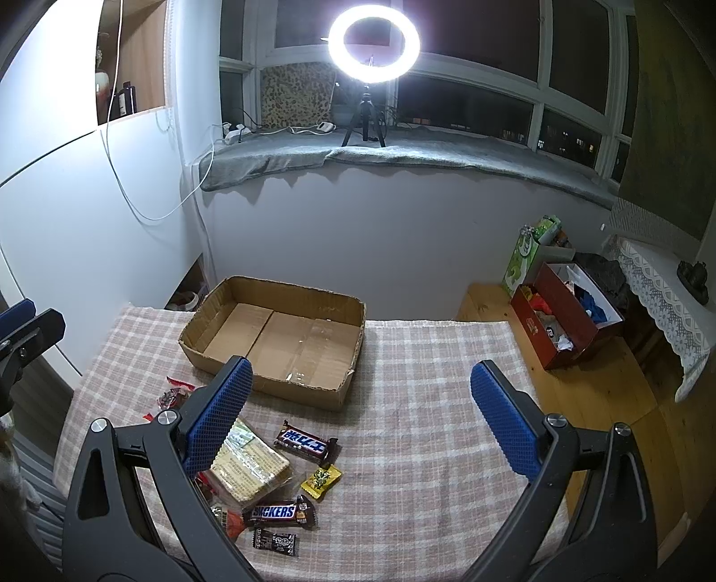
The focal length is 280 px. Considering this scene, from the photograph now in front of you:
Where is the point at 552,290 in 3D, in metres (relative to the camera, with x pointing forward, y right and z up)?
(0.700, 0.596, -0.024)

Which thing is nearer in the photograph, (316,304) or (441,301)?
(316,304)

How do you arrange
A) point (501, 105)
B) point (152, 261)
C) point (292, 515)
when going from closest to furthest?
point (292, 515) < point (152, 261) < point (501, 105)

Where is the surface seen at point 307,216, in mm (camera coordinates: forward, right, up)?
(790, -153, 196)

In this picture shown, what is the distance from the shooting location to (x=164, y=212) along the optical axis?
1.988 feet

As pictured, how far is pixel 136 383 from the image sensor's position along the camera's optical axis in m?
0.324

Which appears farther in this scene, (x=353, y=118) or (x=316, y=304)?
(x=353, y=118)

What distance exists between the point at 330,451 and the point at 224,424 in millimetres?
251

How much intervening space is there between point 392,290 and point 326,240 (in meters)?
0.294

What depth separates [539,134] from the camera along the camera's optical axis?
3.950 feet

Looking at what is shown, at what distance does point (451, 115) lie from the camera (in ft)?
3.987

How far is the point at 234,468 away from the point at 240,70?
4.759ft

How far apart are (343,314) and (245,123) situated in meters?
1.243

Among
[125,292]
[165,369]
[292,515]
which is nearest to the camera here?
[292,515]

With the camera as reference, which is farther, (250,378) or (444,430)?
(444,430)

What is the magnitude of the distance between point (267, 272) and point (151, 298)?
1.370 ft

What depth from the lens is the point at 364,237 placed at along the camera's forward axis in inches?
32.84

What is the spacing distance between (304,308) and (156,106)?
0.741m

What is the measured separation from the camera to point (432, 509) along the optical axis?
0.750ft

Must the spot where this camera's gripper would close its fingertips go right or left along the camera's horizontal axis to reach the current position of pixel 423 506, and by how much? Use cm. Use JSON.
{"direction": "right", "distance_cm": 7.2}

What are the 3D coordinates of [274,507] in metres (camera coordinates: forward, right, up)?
(0.214, -0.092, -0.243)

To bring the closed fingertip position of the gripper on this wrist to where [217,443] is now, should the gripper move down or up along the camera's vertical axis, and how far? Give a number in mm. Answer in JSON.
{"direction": "down", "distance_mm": 19}

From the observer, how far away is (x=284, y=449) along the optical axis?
0.950 feet

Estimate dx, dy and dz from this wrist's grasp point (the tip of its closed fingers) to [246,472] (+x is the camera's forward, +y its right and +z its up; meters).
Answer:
(0.095, -0.120, -0.164)

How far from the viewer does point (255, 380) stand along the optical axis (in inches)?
12.67

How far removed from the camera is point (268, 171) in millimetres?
694

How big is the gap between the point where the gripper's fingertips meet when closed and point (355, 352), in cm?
22.4
